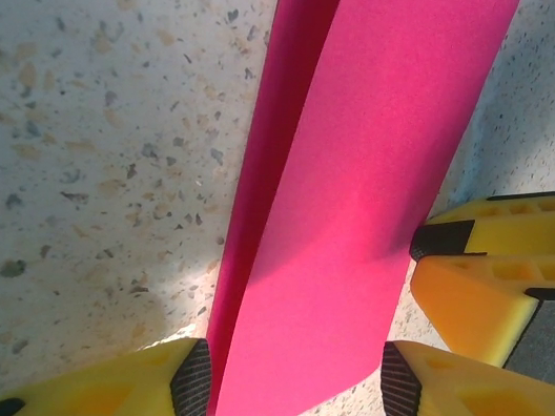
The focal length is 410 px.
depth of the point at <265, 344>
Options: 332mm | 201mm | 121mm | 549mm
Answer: 121mm
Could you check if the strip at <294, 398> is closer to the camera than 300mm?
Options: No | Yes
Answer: Yes
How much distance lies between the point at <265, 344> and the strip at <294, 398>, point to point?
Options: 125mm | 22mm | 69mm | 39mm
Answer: 39mm
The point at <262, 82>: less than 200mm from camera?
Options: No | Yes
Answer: Yes
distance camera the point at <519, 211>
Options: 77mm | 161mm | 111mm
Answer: 161mm
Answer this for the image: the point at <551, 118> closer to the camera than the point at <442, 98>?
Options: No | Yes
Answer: No
